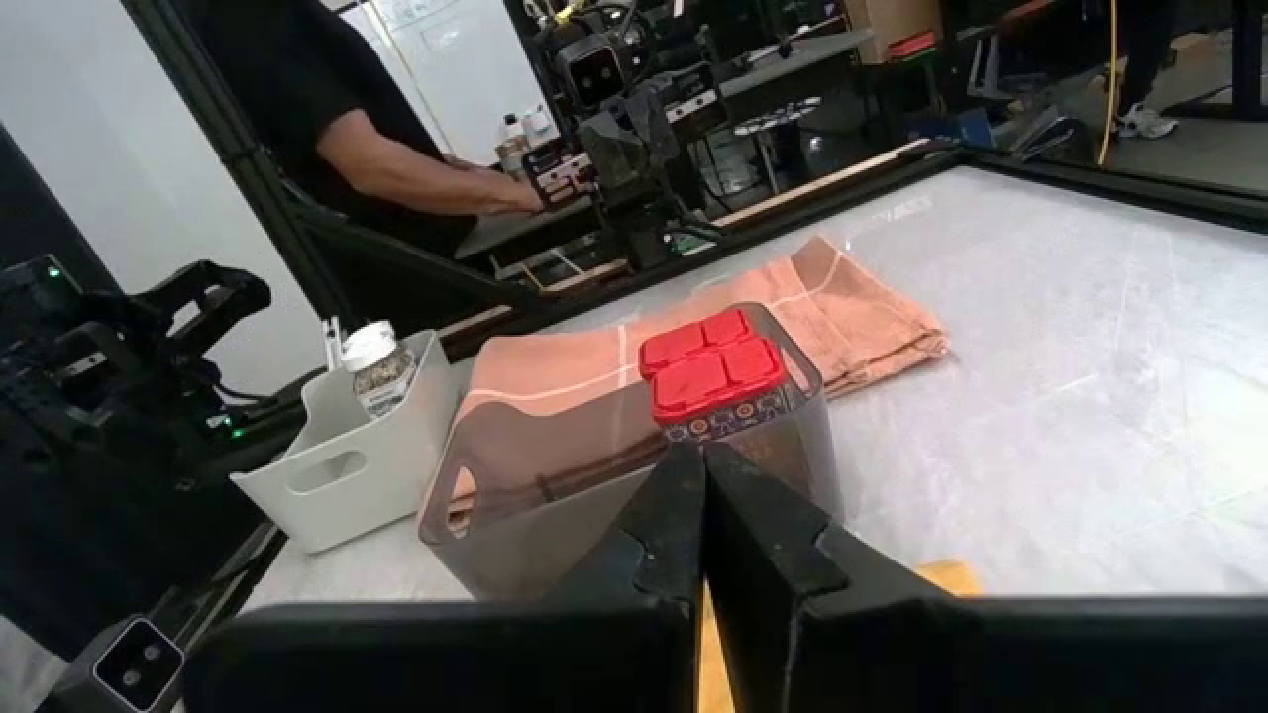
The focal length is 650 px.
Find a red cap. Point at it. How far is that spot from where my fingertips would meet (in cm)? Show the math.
Where the fingertips would meet: at (706, 469), depth: about 10.9 cm
Red cap: at (734, 373), depth: about 30.4 cm
Ahead = object depth - fingertip depth = 30.4 - 10.9 = 19.5 cm
Right of the fingertips: about 3.2 cm
Down from the fingertips: about -1.2 cm
Straight-line distance = sqrt(ahead^2 + right^2 + down^2) = sqrt(19.5^2 + 3.2^2 + (-1.2)^2) = 19.8 cm
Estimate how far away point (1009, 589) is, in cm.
25.2
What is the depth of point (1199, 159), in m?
1.98
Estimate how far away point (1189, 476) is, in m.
0.27
